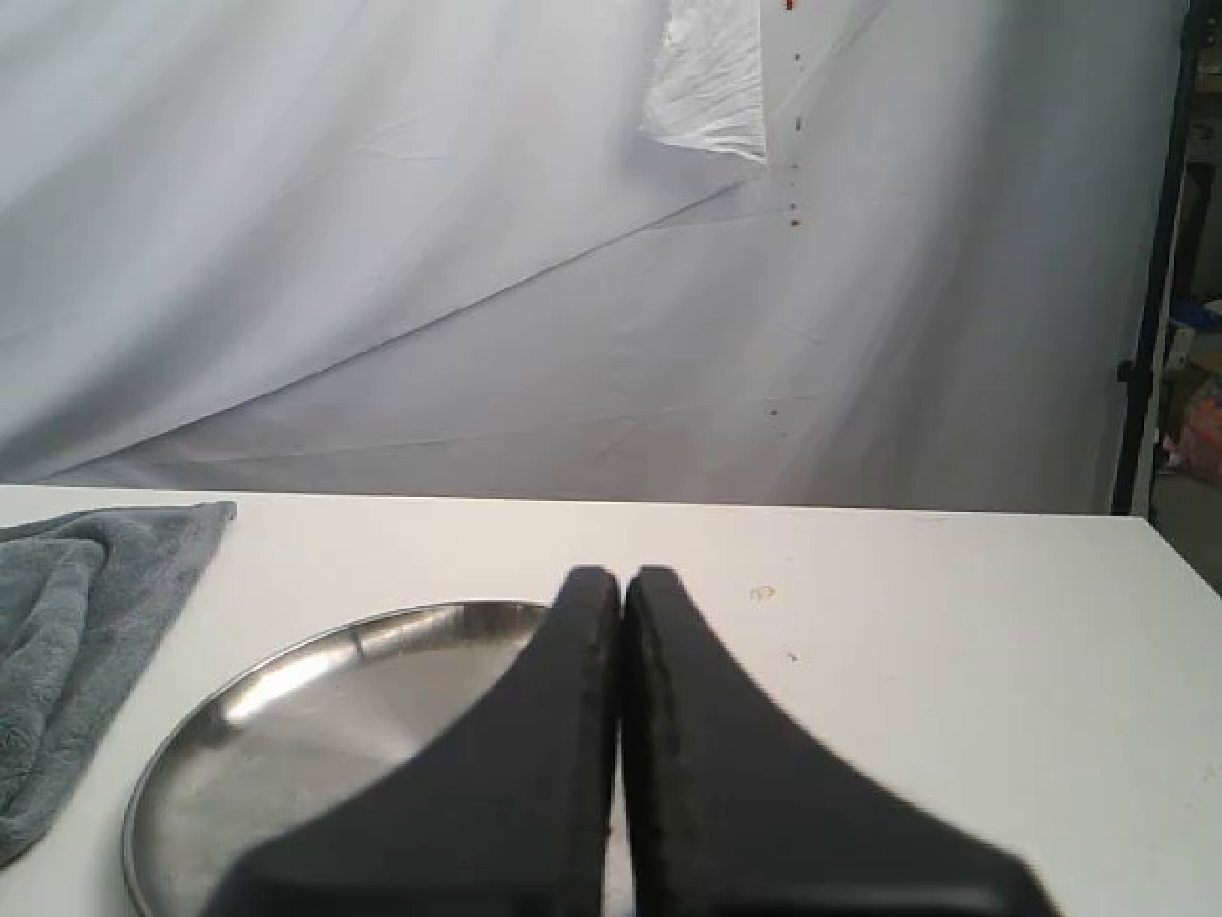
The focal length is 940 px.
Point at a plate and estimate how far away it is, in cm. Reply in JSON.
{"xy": [287, 744], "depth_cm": 45.7}
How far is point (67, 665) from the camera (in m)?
0.49
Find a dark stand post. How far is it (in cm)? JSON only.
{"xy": [1152, 287], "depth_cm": 118.8}
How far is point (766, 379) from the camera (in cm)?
126.1
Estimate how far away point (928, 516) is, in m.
0.70
